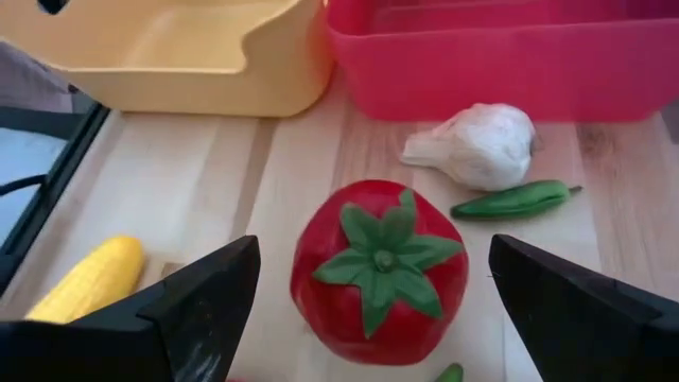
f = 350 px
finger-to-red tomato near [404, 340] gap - 1.2 inches
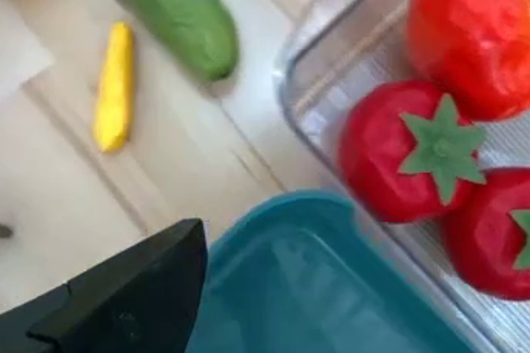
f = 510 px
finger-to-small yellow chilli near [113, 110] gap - 7.3 inches
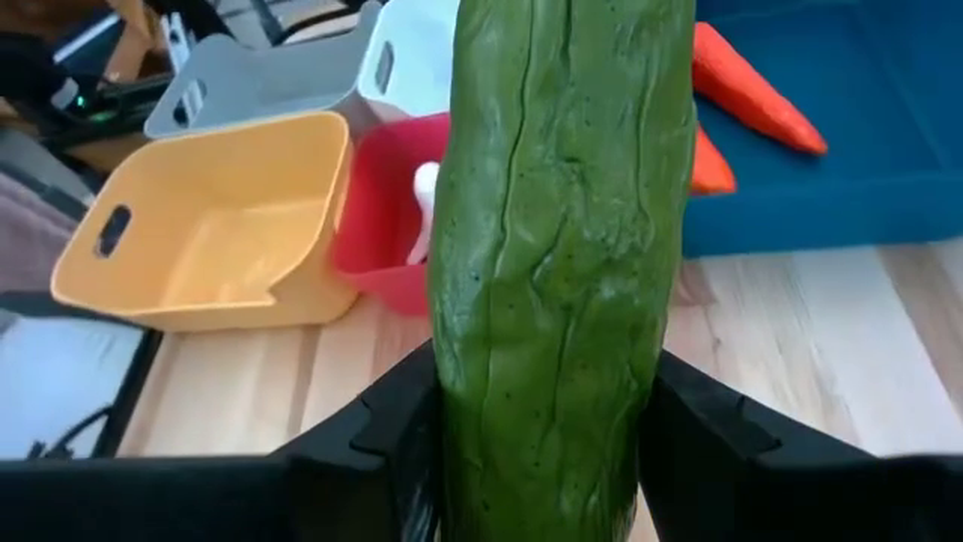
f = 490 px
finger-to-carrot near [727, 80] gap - 12.7 inches
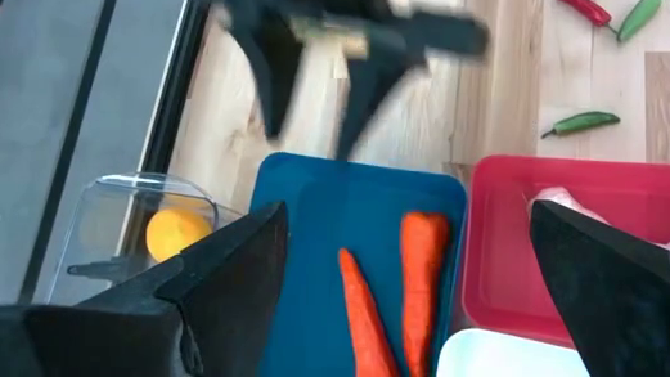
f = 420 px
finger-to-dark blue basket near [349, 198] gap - 12.1 inches
